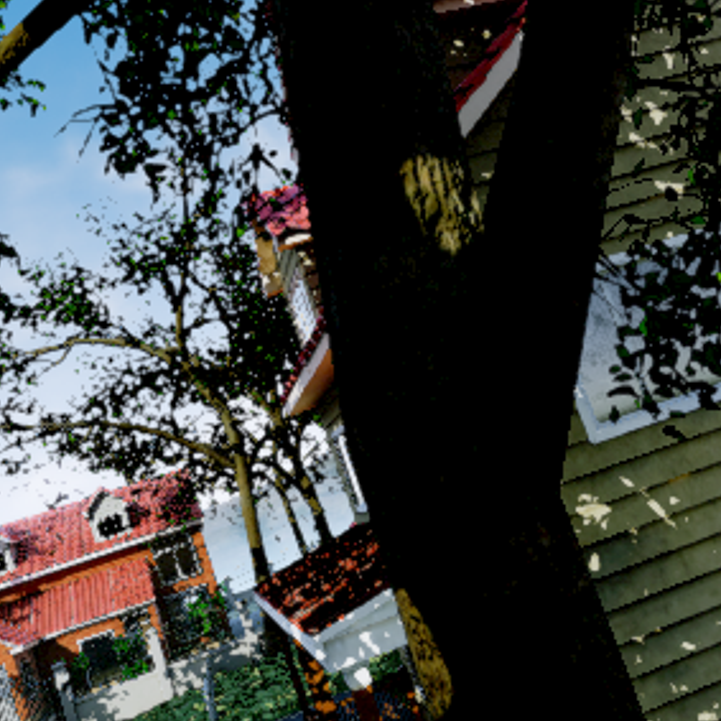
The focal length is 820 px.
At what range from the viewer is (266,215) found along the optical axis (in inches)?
496

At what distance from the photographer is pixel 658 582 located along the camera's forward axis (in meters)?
6.29

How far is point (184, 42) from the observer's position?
541 cm

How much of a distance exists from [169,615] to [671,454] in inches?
1527

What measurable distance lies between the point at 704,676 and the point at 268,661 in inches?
920

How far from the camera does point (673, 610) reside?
247 inches

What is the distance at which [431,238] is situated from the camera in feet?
5.08

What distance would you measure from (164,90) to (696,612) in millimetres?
5501

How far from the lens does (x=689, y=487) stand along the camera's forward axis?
21.4ft

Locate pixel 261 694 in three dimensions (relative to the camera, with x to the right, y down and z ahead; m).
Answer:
(-2.73, 9.03, 21.65)

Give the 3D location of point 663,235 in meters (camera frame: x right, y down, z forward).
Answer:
(2.53, -1.04, 7.01)

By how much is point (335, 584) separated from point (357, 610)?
171cm

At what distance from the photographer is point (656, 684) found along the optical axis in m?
6.11

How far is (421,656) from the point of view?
5.04 feet

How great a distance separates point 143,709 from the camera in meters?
27.7

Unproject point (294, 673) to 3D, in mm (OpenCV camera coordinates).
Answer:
(-1106, 5089, 13027)
